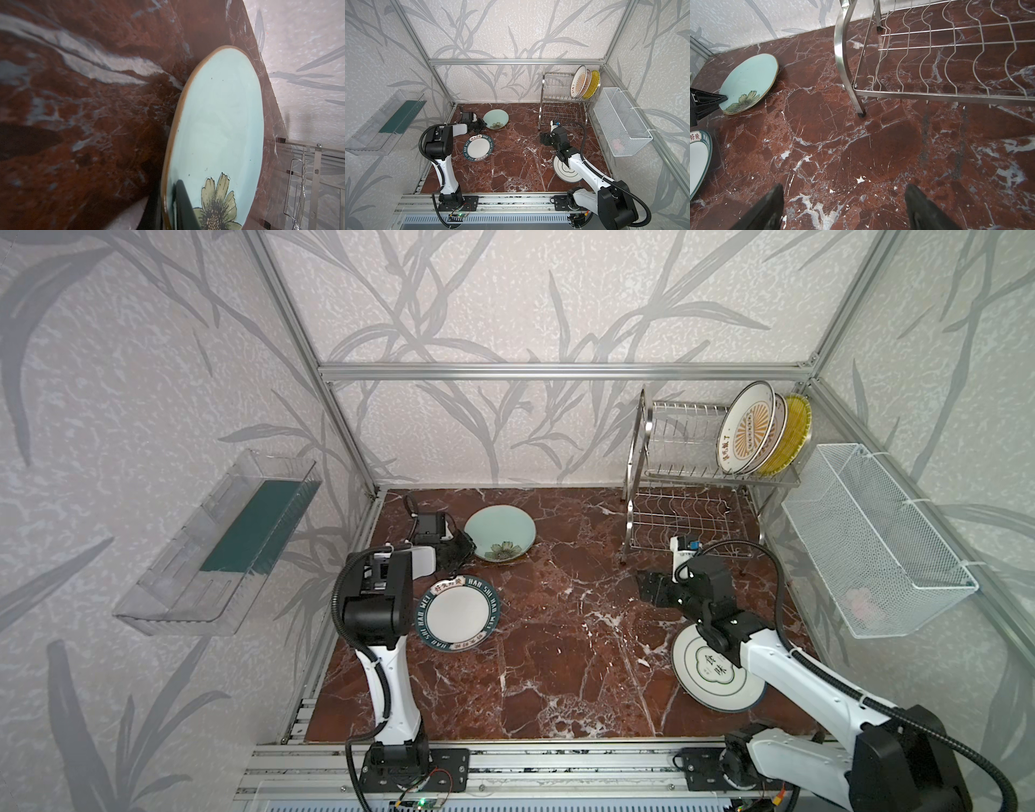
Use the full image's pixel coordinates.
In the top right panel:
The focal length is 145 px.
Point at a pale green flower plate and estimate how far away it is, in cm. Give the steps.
Position in the image: (748, 80)
Edges: (718, 105), (777, 62)
Span in the image = √((777 − 718)² + (105 − 62)²) = 73 px
Real span ≈ 19.9 cm
Depth = focal length × real span ÷ span in the image = 145 × 19.9 ÷ 73 = 39.5 cm
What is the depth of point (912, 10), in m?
0.37
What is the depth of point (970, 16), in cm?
30.1
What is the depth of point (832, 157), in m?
0.26
